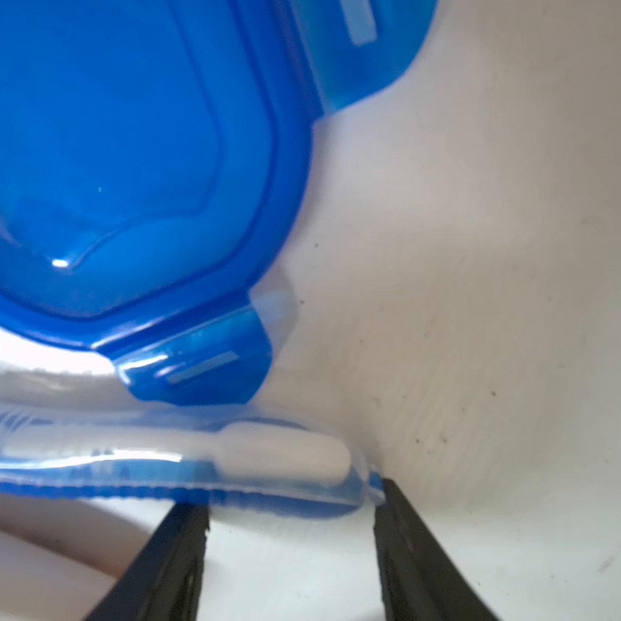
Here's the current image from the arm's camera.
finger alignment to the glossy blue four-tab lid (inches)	left: 2, up: 3
